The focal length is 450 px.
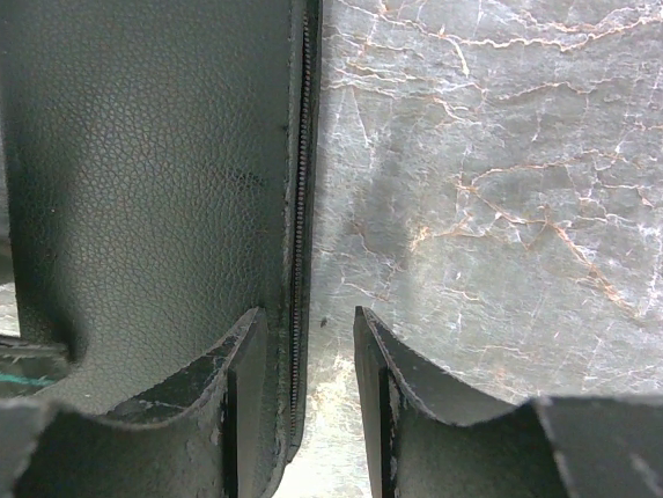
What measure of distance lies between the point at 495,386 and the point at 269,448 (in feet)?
0.29

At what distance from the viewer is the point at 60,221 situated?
142mm

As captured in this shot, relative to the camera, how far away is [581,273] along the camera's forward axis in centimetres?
16.4

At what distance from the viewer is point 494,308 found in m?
0.17

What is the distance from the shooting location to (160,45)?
0.13 m

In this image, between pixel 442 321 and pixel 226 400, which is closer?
pixel 226 400

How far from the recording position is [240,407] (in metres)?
0.10

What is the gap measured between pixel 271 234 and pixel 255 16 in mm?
65

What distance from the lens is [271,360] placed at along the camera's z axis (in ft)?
0.50

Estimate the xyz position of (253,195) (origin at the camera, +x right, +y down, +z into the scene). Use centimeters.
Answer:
(-2.5, -1.7, 14.3)

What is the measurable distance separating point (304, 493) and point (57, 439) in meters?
0.18

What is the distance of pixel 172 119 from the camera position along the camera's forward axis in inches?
5.39

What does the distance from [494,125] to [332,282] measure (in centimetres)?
7.8

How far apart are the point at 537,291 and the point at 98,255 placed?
6.00 inches

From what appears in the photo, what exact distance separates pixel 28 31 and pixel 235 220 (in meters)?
0.08

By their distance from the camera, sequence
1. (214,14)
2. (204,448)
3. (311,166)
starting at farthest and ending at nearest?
(311,166), (214,14), (204,448)

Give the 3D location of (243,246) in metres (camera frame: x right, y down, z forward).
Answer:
(-0.028, -0.001, 0.145)

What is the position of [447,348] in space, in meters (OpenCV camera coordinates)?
(0.044, 0.037, 0.172)

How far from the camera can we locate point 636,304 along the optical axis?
165mm

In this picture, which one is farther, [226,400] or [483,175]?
[483,175]

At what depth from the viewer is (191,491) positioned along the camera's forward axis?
60 millimetres

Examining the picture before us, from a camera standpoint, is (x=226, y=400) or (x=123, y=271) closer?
(x=226, y=400)

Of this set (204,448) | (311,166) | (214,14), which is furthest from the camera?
(311,166)
